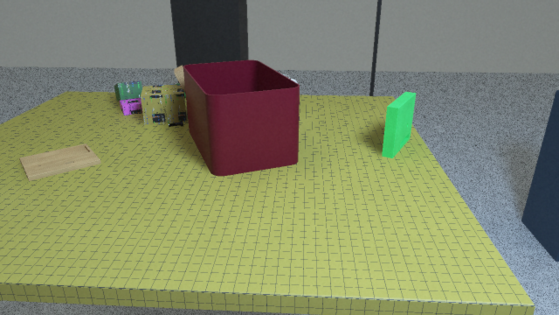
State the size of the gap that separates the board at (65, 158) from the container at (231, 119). 189 mm.
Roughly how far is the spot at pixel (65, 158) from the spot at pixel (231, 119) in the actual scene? 349 mm.
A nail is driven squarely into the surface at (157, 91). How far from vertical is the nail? 1°.
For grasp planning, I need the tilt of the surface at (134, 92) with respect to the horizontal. 74°.
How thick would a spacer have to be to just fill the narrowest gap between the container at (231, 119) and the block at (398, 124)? 169 mm.
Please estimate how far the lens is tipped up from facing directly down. 66°.
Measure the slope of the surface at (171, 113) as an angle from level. 90°.
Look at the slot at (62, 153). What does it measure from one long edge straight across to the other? 46 mm.
